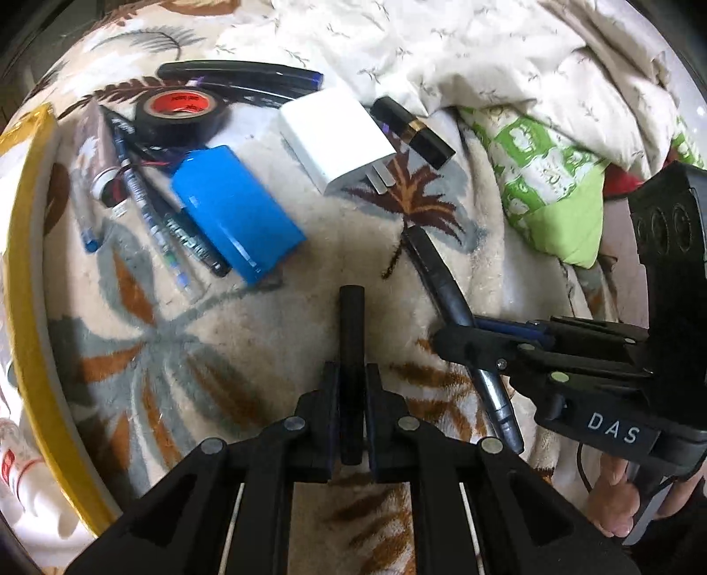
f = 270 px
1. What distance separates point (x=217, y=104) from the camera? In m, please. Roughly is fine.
Maybe 0.12 m.
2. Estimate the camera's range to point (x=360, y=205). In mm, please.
I'd estimate 150 mm.
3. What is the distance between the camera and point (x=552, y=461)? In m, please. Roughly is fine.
The depth is 0.14 m.
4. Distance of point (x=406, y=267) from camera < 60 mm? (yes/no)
no
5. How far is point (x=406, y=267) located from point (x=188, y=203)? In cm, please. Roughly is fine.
Approximately 12 cm.
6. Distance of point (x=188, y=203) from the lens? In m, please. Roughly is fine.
0.10 m.
